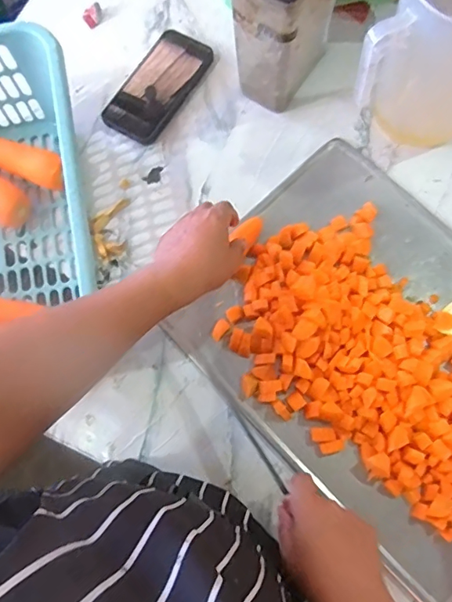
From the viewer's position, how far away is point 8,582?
0.184 meters

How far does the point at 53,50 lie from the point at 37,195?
0.172 meters

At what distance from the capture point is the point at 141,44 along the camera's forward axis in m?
0.700

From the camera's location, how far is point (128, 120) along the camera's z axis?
2.180ft

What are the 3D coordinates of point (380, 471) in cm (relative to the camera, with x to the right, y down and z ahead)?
(16.2, 17.9, 49.4)

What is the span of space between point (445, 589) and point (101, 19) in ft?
2.755

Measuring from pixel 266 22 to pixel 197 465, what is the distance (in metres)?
0.481

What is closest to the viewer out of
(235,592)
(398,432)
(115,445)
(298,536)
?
(235,592)

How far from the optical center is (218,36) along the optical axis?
2.290 feet

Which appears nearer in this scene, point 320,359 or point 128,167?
point 320,359

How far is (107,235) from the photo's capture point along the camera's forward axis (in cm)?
61.7

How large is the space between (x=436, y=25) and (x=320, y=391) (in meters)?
0.386

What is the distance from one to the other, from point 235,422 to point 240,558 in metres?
0.223

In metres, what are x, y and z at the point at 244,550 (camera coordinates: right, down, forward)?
(0.014, 0.176, 0.337)

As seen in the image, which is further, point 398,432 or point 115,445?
point 115,445

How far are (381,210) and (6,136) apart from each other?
19.68 inches

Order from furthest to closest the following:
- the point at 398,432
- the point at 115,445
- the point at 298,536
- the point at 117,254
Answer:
the point at 117,254 → the point at 115,445 → the point at 398,432 → the point at 298,536

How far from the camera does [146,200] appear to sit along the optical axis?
63.1cm

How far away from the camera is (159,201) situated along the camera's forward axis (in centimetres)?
63.1

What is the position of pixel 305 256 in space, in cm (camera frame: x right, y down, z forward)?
(9.6, -5.3, 57.3)

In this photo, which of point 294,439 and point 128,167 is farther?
point 128,167

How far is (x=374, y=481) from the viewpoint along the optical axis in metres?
0.503

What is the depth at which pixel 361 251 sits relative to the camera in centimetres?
57.1
